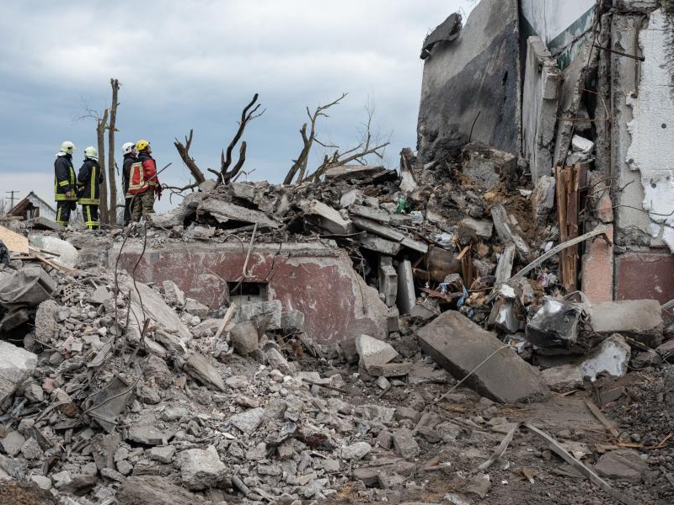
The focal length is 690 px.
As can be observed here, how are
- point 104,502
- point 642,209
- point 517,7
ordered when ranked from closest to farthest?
1. point 104,502
2. point 642,209
3. point 517,7

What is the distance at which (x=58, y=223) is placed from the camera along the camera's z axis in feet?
31.0

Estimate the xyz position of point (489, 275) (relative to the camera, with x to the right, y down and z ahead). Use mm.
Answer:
(1843, 279, 8352)

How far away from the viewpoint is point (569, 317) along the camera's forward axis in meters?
6.45

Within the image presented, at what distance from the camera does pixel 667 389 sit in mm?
5491

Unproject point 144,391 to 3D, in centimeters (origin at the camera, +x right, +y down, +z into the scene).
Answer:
(-137, 99, 490)

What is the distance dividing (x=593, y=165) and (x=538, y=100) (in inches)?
50.4

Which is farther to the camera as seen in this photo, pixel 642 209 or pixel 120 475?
pixel 642 209

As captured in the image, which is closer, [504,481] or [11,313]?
[504,481]

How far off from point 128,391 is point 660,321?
4.88 metres

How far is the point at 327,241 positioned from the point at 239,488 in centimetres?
438

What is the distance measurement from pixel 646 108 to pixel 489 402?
397 cm

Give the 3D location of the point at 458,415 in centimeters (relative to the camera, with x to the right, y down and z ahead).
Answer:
(102, 137, 581)

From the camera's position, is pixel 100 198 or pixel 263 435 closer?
pixel 263 435

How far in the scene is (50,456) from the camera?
14.4 ft

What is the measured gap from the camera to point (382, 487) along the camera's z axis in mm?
4418

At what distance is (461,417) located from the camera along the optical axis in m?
5.73

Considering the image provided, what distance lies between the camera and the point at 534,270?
8.00 m

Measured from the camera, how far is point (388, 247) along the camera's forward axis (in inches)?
339

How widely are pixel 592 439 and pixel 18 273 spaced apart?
473 cm

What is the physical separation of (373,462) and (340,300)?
332 cm

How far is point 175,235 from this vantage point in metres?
8.01

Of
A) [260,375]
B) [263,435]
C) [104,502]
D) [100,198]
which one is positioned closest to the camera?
[104,502]
